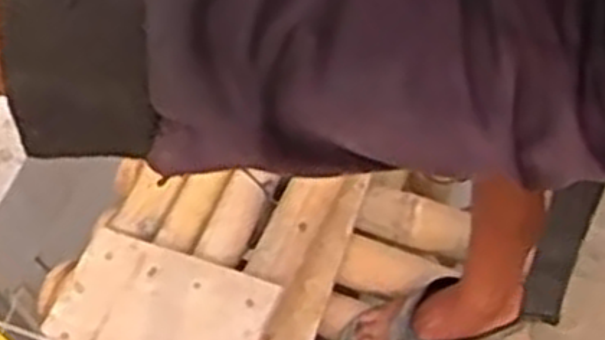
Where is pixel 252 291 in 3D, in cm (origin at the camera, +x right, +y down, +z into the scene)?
(-5.8, 14.3, 120.4)

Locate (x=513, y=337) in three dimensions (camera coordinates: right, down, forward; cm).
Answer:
(26.0, 20.7, 124.3)

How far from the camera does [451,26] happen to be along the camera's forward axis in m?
0.321

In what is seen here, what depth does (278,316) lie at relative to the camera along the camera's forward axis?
125.0 cm

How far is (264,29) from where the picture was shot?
1.032ft

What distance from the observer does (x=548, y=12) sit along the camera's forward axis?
31.8 centimetres

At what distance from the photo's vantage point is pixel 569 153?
1.057ft

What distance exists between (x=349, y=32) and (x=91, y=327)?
92.3 centimetres

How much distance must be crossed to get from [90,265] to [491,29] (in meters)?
0.977

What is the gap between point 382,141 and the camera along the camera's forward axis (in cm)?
33.3

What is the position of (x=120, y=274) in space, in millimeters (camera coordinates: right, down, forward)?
(-214, 123, 1222)

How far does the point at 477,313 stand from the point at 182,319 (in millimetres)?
348

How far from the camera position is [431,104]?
1.069 feet

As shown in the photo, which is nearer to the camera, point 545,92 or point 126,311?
point 545,92

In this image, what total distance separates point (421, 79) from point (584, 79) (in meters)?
0.051

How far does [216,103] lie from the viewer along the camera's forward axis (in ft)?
1.004

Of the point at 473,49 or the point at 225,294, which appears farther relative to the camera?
the point at 225,294

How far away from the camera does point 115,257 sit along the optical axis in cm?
123.8

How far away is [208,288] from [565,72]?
92.6 cm

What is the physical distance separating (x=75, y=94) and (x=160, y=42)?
0.033m

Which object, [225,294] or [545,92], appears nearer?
[545,92]
